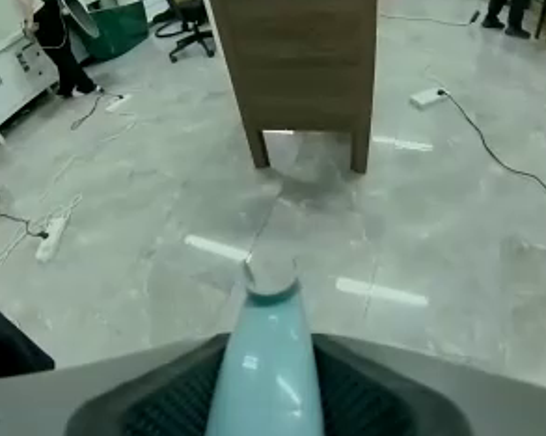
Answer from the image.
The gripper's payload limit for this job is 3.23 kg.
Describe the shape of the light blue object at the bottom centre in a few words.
Long, smooth and tapered

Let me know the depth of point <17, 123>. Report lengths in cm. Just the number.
223.1

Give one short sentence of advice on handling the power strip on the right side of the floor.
Lift it by its casing rather than pulling on the black cord.

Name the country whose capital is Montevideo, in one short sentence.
Montevideo is the capital of Uruguay.

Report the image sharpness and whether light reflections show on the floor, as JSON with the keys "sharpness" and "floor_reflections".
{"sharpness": "slightly blurry", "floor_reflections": true}

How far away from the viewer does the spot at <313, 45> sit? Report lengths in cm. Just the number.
70.8

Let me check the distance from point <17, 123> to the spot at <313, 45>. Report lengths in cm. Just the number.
318.9

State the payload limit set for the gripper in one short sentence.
The gripper's payload limit is 3.23 kg.

